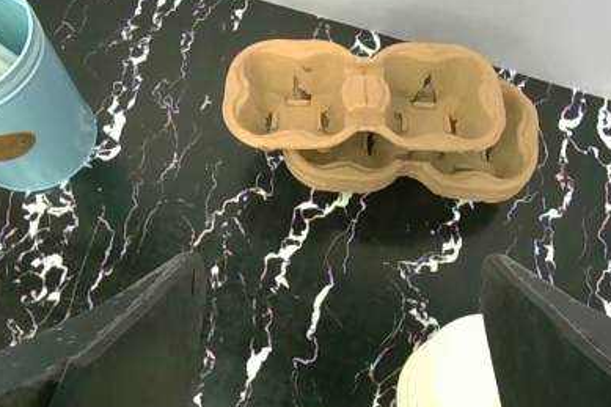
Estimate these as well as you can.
> In the camera view, which side of the light-blue cup, right or left, faces away from the gripper?
left
> Sweeping your eyes across from the right edge, would the light-blue cup be seen before or after the midpoint?
after
